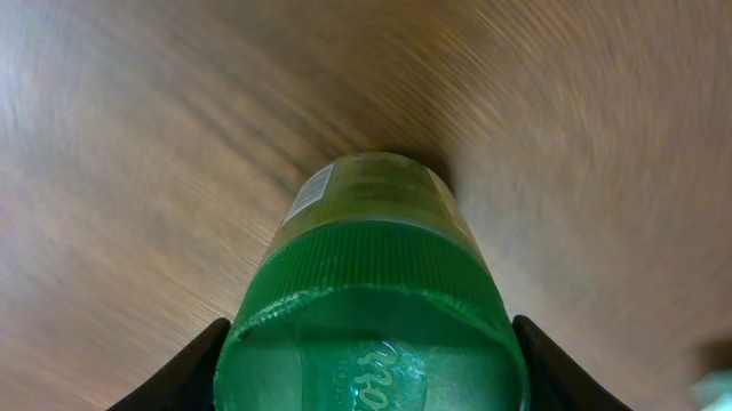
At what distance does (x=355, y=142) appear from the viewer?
13.8 cm

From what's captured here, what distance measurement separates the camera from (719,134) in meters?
0.133

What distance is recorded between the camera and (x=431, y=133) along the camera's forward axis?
0.136 metres

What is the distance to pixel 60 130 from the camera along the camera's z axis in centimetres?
13.9

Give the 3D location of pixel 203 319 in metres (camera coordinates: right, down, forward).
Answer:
(-0.075, 0.054, 0.173)

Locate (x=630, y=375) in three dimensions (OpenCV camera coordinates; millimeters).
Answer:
(132, 84, 180)

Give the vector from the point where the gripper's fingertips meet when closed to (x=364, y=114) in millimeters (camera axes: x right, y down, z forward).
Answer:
(1, -67, 39)

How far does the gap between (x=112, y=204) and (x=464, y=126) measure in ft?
0.470

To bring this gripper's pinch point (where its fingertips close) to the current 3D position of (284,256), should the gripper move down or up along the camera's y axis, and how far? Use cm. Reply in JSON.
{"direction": "up", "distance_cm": 2.4}

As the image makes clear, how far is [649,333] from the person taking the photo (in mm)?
170

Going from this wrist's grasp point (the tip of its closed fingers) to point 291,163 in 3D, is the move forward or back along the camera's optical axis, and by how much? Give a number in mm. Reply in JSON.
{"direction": "forward", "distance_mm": 47}

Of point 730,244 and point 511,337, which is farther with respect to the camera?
point 730,244

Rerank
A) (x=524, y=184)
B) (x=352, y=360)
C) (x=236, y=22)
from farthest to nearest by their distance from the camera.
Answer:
(x=524, y=184) → (x=236, y=22) → (x=352, y=360)

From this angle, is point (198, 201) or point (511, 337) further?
point (198, 201)

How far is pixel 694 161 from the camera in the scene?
5.42 inches

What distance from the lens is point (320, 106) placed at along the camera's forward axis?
13.3 cm

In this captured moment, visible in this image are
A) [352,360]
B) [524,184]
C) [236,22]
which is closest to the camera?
[352,360]

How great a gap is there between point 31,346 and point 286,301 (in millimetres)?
203

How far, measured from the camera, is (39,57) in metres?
0.129

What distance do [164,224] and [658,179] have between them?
0.197 metres

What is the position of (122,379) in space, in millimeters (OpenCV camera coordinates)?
(-125, 91, 191)

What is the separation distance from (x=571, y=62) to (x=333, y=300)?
0.118m

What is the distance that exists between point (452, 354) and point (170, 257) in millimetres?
137

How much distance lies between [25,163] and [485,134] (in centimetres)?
17.8

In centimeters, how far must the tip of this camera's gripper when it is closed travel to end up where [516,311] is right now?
10.1

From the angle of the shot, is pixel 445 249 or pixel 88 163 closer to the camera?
pixel 445 249

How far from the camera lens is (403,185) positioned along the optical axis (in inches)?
4.08
